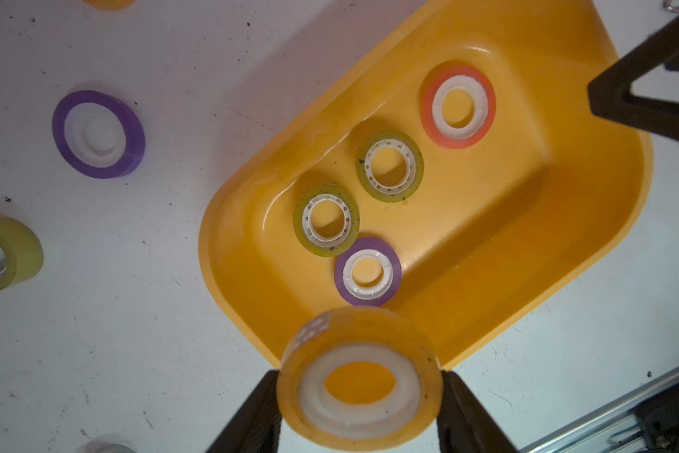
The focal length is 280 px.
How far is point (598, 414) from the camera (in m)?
0.274
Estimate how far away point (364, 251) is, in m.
0.215
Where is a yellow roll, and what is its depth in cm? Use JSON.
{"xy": [358, 336], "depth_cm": 8.1}
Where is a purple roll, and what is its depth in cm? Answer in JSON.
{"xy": [98, 134], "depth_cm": 19.5}
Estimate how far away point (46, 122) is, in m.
0.194
